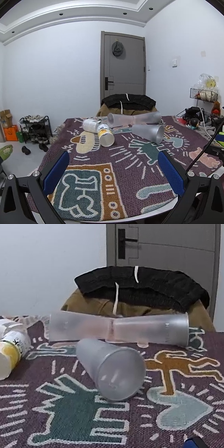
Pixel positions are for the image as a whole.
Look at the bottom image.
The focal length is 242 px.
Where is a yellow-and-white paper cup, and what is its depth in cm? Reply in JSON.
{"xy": [3, 358], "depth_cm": 42.7}
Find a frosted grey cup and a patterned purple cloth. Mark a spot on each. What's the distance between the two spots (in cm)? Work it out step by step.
Frosted grey cup: at (111, 369), depth ≈ 35.7 cm
Patterned purple cloth: at (77, 434), depth ≈ 31.5 cm
Gap across the image ≈ 10.0 cm
Depth gap = 35.7 - 31.5 = 4.2 cm
Straight-line distance = √(gap across the image² + depth gap²) = √(10.0² + 4.2²) = 10.8 cm
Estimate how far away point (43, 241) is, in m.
1.719
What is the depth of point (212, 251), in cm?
151.6
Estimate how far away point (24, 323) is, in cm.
69.4
